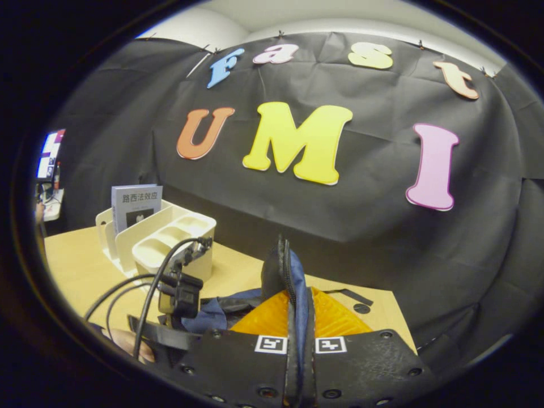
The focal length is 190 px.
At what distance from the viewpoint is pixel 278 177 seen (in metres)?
0.644

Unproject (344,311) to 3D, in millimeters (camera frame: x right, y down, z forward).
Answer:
(41, 73, 87)

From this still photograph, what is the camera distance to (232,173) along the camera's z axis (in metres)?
0.724

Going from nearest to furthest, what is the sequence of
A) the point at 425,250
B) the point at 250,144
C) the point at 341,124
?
the point at 425,250 → the point at 341,124 → the point at 250,144

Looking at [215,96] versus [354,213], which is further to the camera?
[215,96]

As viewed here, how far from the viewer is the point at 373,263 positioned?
20.34 inches

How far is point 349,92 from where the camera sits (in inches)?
21.38

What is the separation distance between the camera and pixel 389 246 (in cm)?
49.2

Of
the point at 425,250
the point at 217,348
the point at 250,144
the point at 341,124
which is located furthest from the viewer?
the point at 250,144

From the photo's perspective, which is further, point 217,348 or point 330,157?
point 330,157

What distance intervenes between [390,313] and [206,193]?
33.75 inches

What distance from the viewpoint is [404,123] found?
0.461 metres

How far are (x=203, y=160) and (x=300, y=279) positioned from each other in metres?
0.805

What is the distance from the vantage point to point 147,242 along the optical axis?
34.3cm

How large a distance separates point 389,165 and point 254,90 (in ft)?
2.234

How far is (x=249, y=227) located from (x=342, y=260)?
1.183 feet

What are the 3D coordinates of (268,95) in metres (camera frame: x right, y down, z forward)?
(-0.035, -0.534, 0.682)

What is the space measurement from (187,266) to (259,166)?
460mm

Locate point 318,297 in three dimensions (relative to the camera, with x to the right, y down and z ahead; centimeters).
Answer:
(3.1, 7.3, 11.1)

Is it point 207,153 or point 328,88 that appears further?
point 207,153

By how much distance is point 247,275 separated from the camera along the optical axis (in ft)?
1.853

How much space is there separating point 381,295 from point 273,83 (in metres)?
1.075

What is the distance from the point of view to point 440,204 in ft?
1.322
